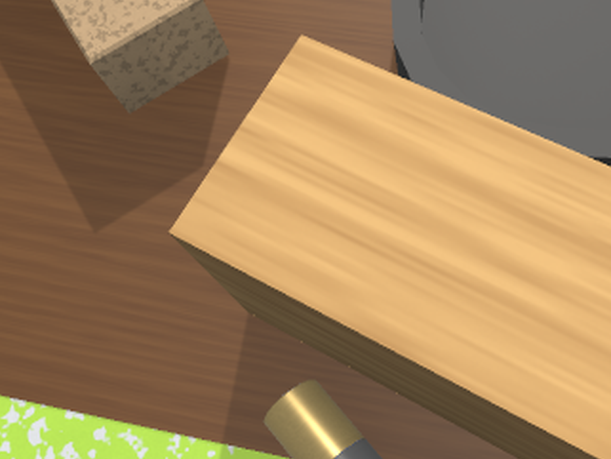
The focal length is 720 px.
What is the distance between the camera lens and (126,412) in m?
0.17

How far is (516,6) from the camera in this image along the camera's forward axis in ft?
0.61

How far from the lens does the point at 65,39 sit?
21.6 cm

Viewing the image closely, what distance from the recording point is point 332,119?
0.13 metres

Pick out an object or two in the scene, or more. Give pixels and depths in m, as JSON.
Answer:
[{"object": "block", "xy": [598, 326], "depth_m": 0.107}]

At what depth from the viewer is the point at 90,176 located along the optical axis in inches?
7.74

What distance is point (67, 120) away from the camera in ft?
0.67

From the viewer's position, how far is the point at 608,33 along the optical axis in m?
0.18
